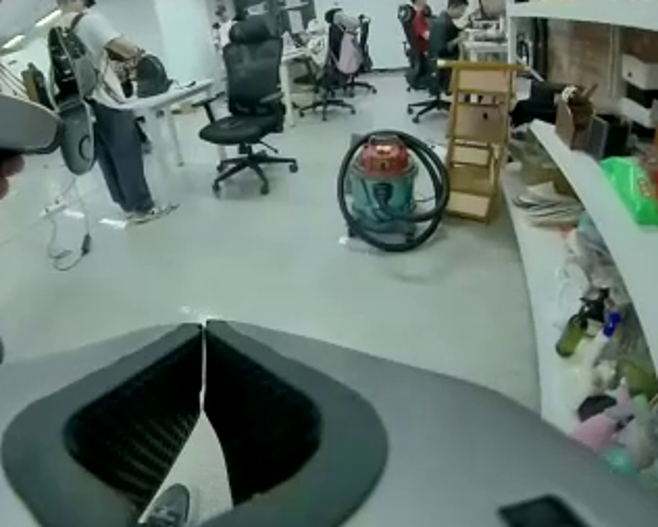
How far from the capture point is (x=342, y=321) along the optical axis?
129.9 cm

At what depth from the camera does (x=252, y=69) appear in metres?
1.964

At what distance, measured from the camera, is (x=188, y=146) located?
9.805ft

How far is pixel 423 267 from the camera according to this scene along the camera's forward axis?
1514 millimetres

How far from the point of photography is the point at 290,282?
1.461m

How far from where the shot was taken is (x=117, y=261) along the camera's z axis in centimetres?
152.2

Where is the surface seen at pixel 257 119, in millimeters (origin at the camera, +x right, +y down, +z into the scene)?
(-455, -984, 2008)

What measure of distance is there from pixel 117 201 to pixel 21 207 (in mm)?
1397

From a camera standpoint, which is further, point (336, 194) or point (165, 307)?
point (336, 194)

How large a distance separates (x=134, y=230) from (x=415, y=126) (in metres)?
2.695

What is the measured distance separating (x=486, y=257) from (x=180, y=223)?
1673 mm

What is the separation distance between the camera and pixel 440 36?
2552mm

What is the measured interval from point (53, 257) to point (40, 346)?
2.572 feet

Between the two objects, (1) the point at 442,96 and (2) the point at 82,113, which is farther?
(1) the point at 442,96

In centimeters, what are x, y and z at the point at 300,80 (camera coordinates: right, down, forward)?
(-21.0, -207.8, 329.4)

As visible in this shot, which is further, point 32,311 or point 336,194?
point 336,194

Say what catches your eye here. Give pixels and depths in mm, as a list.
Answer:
- vacuum cleaner [386, 184]: 1505 mm

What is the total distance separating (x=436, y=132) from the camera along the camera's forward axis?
9.266 feet
